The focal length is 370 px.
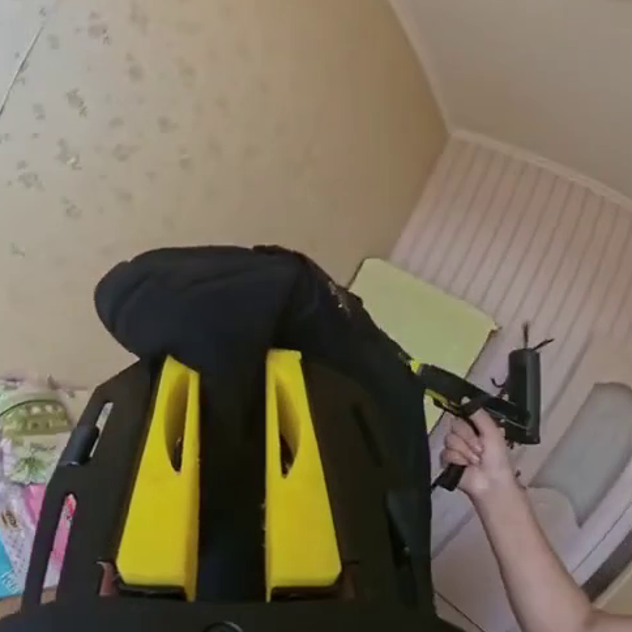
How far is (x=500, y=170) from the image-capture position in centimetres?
295.2

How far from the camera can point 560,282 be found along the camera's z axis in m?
2.593

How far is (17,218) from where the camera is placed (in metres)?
0.919

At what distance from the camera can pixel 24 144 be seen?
83.9 cm

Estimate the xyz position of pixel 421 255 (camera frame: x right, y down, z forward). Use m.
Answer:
(0.909, -0.522, 3.134)

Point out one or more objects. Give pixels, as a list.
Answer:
- black pants [221,303]

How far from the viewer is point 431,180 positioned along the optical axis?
3.190 meters

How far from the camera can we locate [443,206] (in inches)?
122.90

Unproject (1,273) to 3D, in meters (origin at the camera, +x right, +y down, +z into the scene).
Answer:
(-1.041, -0.176, 0.938)

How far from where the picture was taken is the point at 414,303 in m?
2.791

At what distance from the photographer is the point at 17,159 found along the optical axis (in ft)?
2.766
